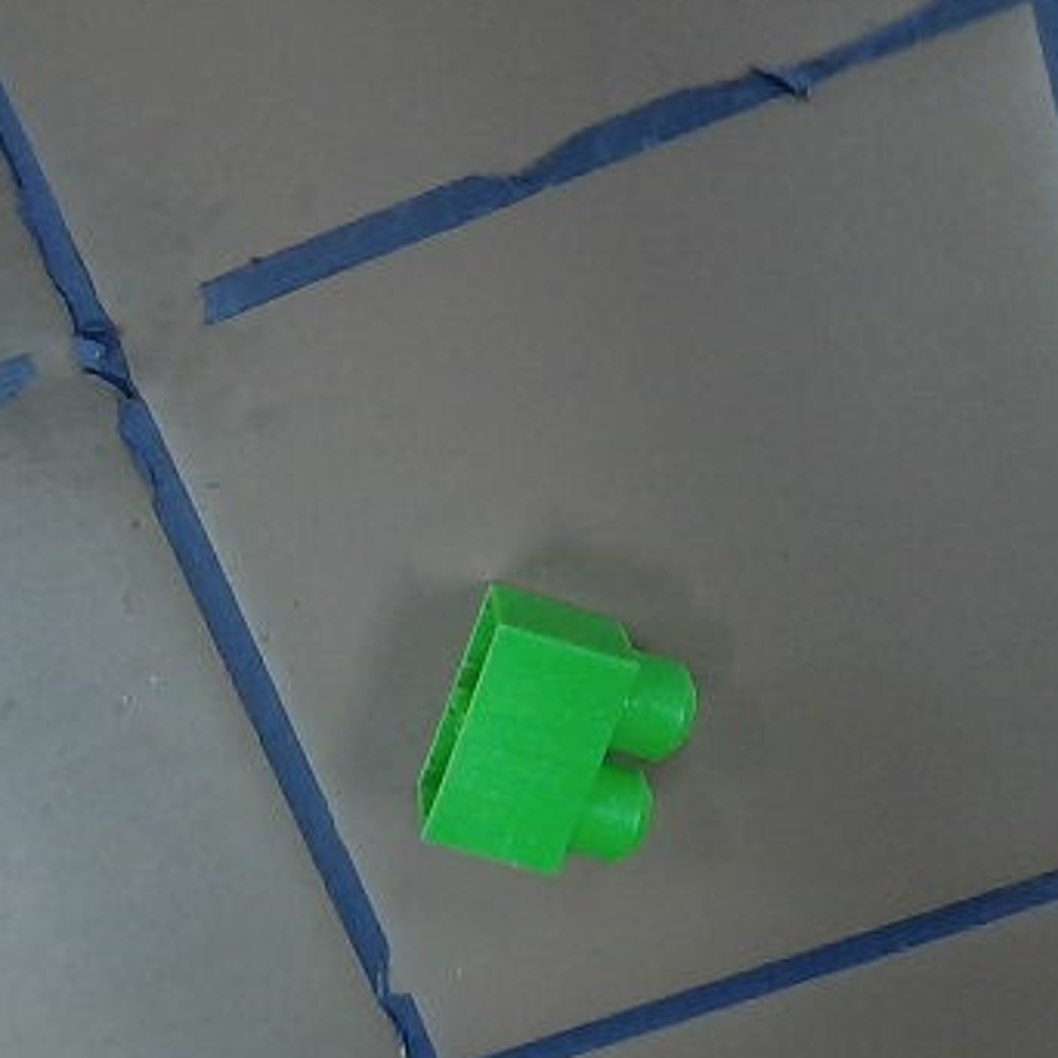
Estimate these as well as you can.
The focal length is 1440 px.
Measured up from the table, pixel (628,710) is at 27 mm.
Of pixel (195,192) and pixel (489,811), pixel (195,192) is lower.
